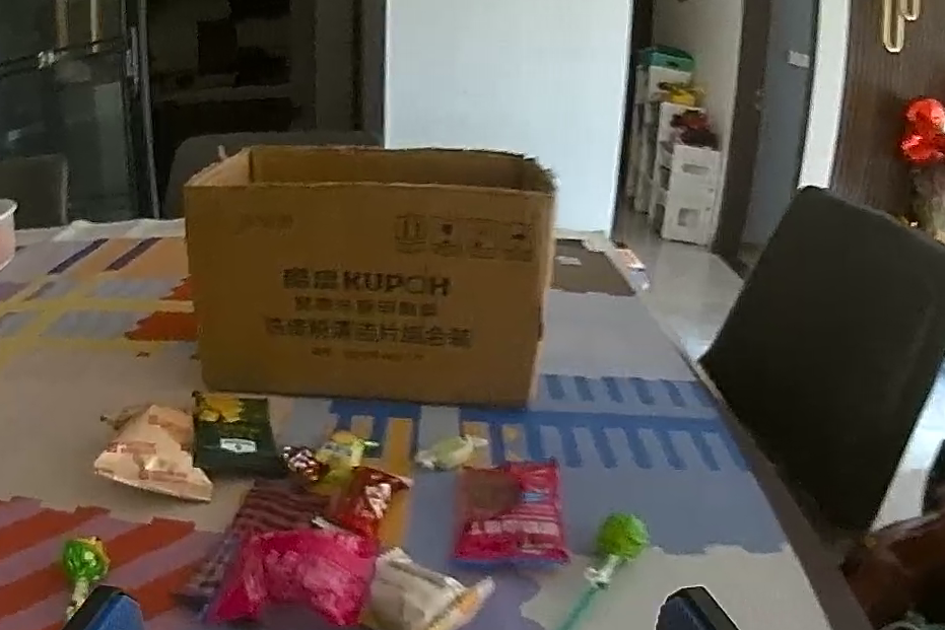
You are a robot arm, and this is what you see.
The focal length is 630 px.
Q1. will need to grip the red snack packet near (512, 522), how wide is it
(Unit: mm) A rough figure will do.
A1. 53

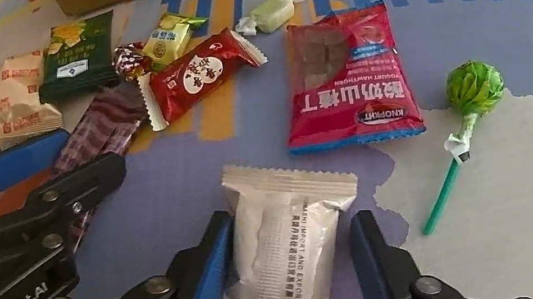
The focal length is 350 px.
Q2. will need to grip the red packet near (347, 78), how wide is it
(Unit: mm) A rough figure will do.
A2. 50

